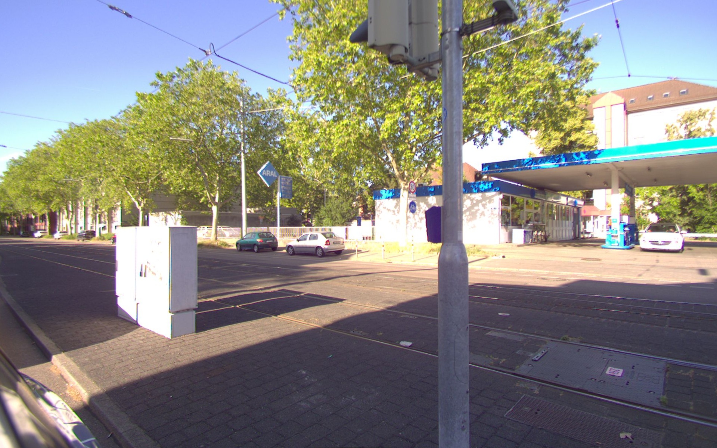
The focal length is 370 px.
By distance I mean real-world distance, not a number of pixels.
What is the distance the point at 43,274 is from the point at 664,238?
26452 mm

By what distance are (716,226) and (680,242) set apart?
26.6 m

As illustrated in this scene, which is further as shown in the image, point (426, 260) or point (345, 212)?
point (345, 212)

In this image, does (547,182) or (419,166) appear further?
(547,182)

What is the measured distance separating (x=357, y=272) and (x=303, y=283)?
8.98ft

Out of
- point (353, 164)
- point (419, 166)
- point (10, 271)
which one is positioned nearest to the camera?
point (10, 271)

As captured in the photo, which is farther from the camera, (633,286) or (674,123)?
(674,123)

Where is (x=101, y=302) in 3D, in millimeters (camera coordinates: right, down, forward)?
(-4784, 1485, 7091)

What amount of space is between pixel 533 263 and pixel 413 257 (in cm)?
568

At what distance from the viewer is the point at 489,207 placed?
23072 mm

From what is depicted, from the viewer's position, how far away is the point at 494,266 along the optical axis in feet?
50.2

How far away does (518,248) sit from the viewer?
2085 centimetres

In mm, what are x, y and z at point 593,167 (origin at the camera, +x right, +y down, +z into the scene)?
(13665, -3049, 21138)

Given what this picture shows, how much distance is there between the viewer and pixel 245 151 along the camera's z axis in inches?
1308

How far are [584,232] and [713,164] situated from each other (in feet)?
70.0

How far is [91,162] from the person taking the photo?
3860cm

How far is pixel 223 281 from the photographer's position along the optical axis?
997 centimetres

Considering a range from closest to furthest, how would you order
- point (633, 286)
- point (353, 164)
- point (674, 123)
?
point (633, 286), point (353, 164), point (674, 123)

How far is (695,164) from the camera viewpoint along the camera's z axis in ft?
66.5

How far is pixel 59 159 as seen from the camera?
174 feet

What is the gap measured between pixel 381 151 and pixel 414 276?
47.5 feet

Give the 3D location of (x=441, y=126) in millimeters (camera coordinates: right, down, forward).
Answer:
(447, -473, 1874)

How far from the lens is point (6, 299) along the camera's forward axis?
7.94 meters
